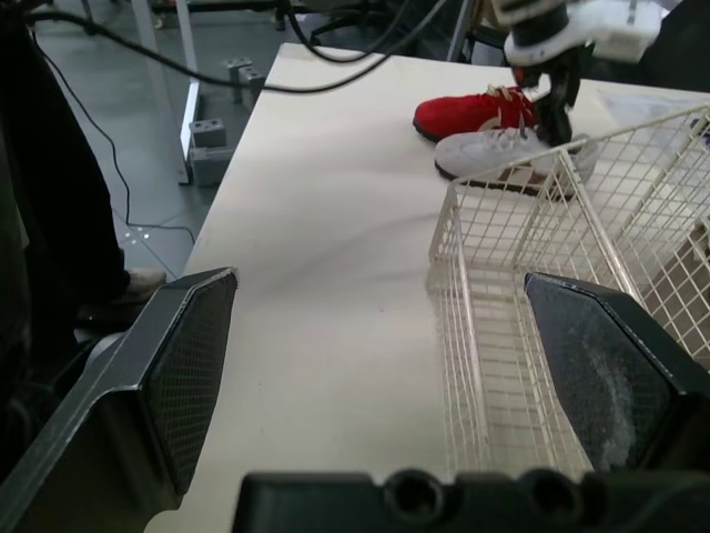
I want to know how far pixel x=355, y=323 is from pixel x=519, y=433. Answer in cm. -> 13.4 centimetres
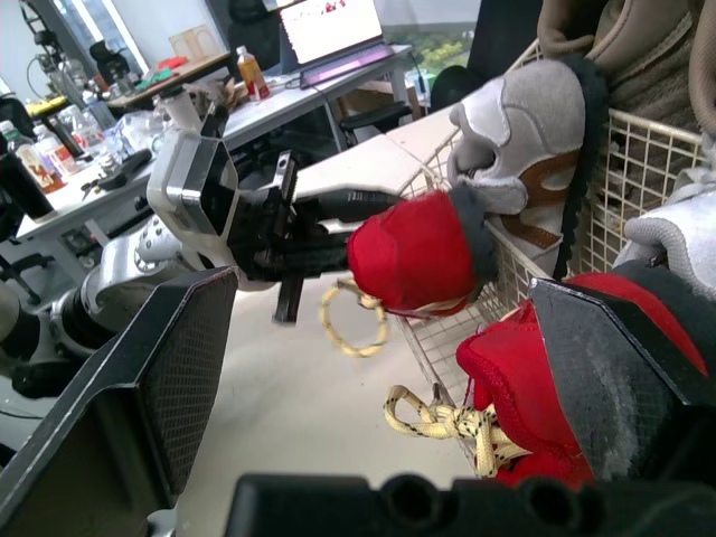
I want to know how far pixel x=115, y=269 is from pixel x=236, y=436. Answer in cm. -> 17.1 centimetres
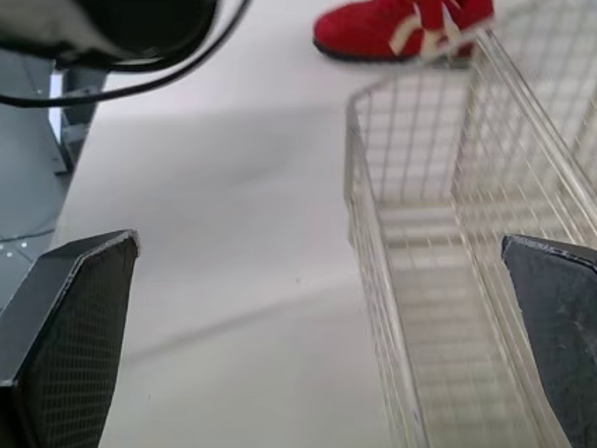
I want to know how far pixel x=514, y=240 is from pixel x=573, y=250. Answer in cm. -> 1.5 centimetres
